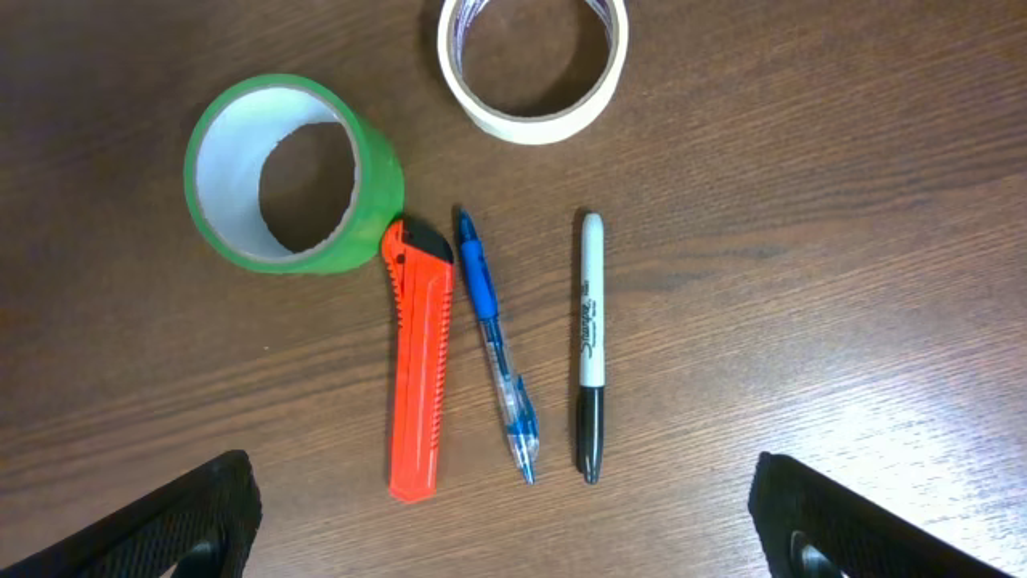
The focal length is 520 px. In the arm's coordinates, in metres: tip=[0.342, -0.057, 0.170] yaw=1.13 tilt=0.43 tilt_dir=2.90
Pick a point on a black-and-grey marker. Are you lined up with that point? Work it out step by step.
Black-and-grey marker: at (594, 345)
Where the gripper would land: (542, 351)
Error right in the picture ≈ 0.027 m
Error up in the picture ≈ 0.005 m
Picture right, in the arm's axes = (cos(yaw), sin(yaw)) = (cos(1.13), sin(1.13)) = (0.427, 0.904)
Picture up, in the arm's axes = (-sin(yaw), cos(yaw)) = (-0.904, 0.427)
Move = error right · picture right + error up · picture up = 0.027 · (0.427, 0.904) + 0.005 · (-0.904, 0.427) = (0.007, 0.027) m
Target = tip + move = (0.342, -0.057) + (0.007, 0.027) = (0.349, -0.030) m
Length of the move = √(0.007² + 0.027²) = 0.028 m
Lined up (within 0.02 m)? 0.028 ≥ 0.02, so no
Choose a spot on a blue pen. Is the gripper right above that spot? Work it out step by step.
Blue pen: at (515, 403)
Where the gripper would land: (542, 351)
Error right in the picture ≈ -0.013 m
Error up in the picture ≈ -0.026 m
Picture right, in the arm's axes = (cos(yaw), sin(yaw)) = (cos(1.13), sin(1.13)) = (0.427, 0.904)
Picture up, in the arm's axes = (-sin(yaw), cos(yaw)) = (-0.904, 0.427)
Move = error right · picture right + error up · picture up = -0.013 · (0.427, 0.904) + (-0.026) · (-0.904, 0.427) = (0.018, -0.023) m
Target = tip + move = (0.342, -0.057) + (0.018, -0.023) = (0.360, -0.080) m
Length of the move = √(0.018² + (-0.023)²) = 0.029 m
Lined up (within 0.02 m)? 0.029 ≥ 0.02, so no
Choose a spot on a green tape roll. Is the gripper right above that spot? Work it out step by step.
Green tape roll: at (276, 103)
Where the gripper would land: (542, 351)
Error right in the picture ≈ -0.126 m
Error up in the picture ≈ 0.123 m
Picture right, in the arm's axes = (cos(yaw), sin(yaw)) = (cos(1.13), sin(1.13)) = (0.427, 0.904)
Picture up, in the arm's axes = (-sin(yaw), cos(yaw)) = (-0.904, 0.427)
Move = error right · picture right + error up · picture up = -0.126 · (0.427, 0.904) + 0.123 · (-0.904, 0.427) = (-0.165, -0.061) m
Target = tip + move = (0.342, -0.057) + (-0.165, -0.061) = (0.177, -0.118) m
Length of the move = √((-0.165)² + (-0.061)²) = 0.176 m
Lined up (within 0.02 m)? 0.176 ≥ 0.02, so no
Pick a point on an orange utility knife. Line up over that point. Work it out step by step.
Orange utility knife: at (414, 248)
Where the gripper would land: (542, 351)
Error right in the picture ≈ -0.064 m
Error up in the picture ≈ 0.054 m
Picture right, in the arm's axes = (cos(yaw), sin(yaw)) = (cos(1.13), sin(1.13)) = (0.427, 0.904)
Picture up, in the arm's axes = (-sin(yaw), cos(yaw)) = (-0.904, 0.427)
Move = error right · picture right + error up · picture up = -0.064 · (0.427, 0.904) + 0.054 · (-0.904, 0.427) = (-0.076, -0.035) m
Target = tip + move = (0.342, -0.057) + (-0.076, -0.035) = (0.266, -0.092) m
Length of the move = √((-0.076)² + (-0.035)²) = 0.084 m
Lined up before the move (within 0.02 m)? 0.084 ≥ 0.02, so no
